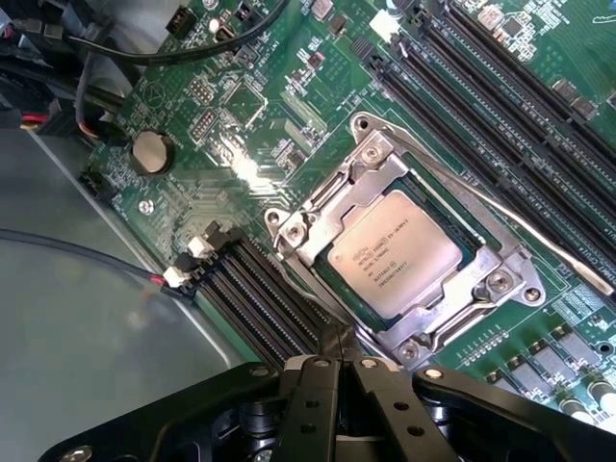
Input: Between the spot at pixel (123, 424) and the spot at pixel (558, 89), which is at greater depth?
Output: spot at pixel (558, 89)
Input: Any idea how far the spot at pixel (43, 57) is from the spot at pixel (360, 50)? [meters] Just the number.
Output: 0.174
Input: Estimate how far the spot at pixel (264, 241) lies from the spot at pixel (293, 270) in the physical scene. [meters] Just the number.
Output: 0.020
